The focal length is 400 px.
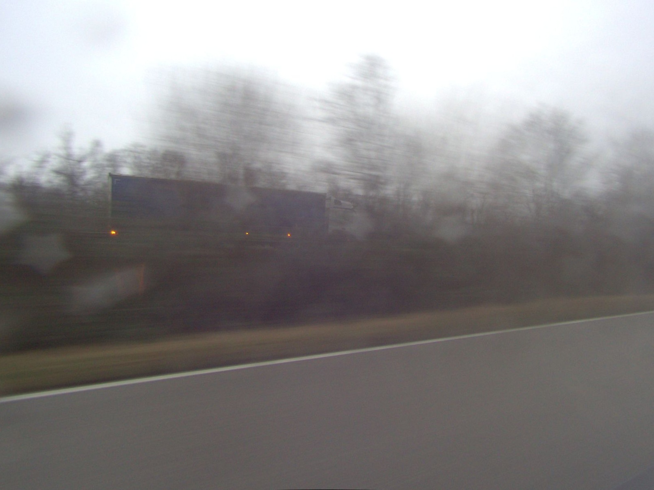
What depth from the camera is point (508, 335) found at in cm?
712

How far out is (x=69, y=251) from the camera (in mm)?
8093

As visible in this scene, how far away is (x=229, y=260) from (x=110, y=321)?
272 cm

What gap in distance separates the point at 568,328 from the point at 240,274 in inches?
270

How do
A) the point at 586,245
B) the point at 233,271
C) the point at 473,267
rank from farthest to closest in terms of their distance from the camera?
the point at 586,245 → the point at 473,267 → the point at 233,271

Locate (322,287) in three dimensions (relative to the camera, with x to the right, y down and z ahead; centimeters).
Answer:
(-13, 112, 1096)

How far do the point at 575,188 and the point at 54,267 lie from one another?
21.4 meters

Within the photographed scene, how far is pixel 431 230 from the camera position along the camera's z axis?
14.0 metres

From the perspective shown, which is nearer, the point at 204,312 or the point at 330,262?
the point at 204,312

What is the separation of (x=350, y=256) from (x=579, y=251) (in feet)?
41.9

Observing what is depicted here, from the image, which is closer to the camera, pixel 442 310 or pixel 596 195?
pixel 442 310

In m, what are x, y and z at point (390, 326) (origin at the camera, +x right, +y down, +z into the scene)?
(1.17, 1.46, 7.43)

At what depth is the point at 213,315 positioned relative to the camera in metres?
8.68

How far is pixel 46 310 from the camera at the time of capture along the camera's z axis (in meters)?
6.68

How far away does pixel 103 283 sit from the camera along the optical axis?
7.54m

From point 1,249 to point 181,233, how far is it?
331 centimetres

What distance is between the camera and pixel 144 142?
11.9 meters

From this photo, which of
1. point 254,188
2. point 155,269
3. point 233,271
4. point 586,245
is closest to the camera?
point 155,269

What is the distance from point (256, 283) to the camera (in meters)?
9.63

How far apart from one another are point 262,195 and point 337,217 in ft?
6.87

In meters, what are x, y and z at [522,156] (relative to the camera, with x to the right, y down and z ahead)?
(7.07, -3.09, 14.56)

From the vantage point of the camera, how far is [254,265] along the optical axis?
935 cm

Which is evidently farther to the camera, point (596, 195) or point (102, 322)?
point (596, 195)
